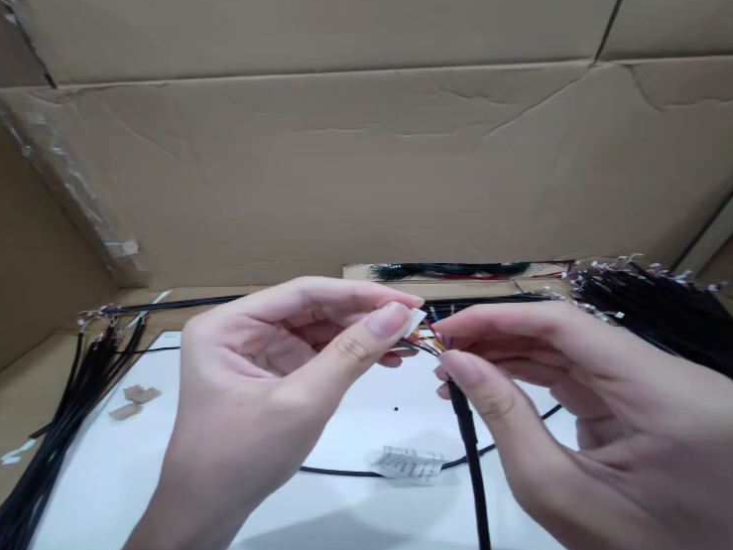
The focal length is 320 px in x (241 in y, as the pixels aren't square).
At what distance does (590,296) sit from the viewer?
24.09 inches

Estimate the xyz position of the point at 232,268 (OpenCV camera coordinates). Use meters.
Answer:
(-0.282, -0.017, 0.657)

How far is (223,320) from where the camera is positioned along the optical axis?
0.103 metres

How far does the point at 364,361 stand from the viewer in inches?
4.01

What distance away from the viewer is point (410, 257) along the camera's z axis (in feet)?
2.166

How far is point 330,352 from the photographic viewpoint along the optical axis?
0.331 ft

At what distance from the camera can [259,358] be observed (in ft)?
0.394

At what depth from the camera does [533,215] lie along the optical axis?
1.986ft

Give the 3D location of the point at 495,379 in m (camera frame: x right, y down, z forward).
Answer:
(0.041, 0.045, 0.102)

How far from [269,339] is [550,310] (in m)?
0.095

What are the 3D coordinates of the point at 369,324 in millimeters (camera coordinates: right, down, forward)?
(1, 23, 109)

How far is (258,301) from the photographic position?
0.110 metres

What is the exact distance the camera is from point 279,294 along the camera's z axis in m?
0.112
